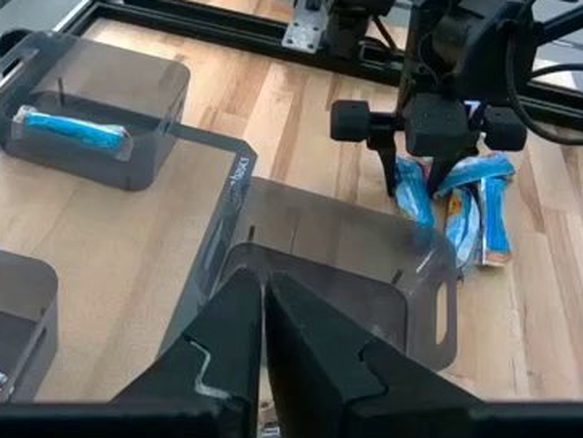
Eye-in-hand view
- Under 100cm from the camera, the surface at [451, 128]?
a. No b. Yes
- b
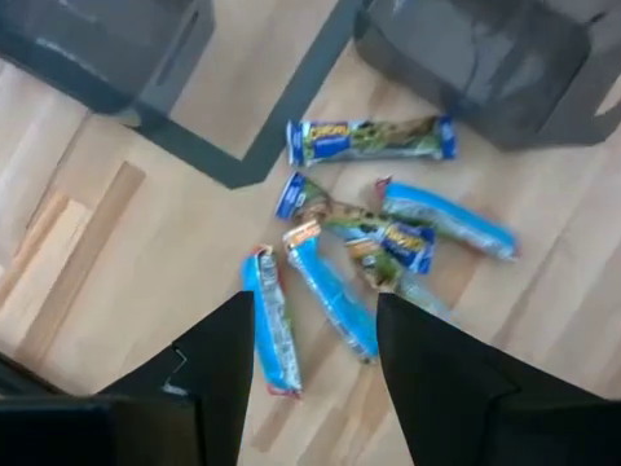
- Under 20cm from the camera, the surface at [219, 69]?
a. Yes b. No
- b
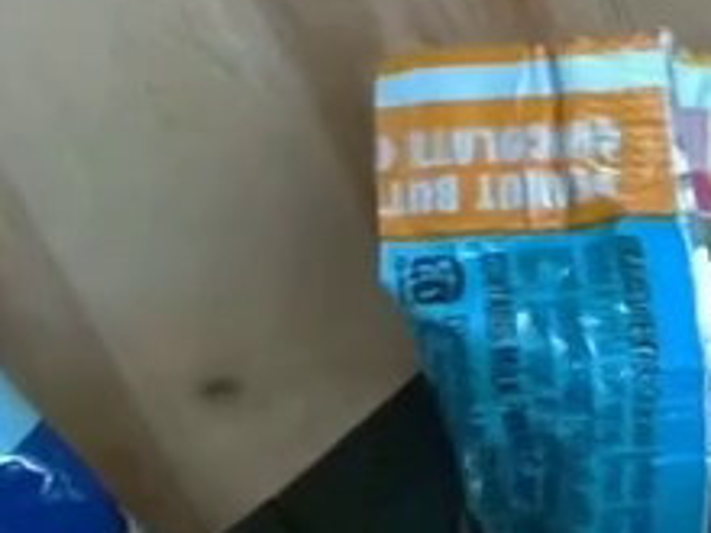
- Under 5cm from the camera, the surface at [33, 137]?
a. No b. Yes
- a
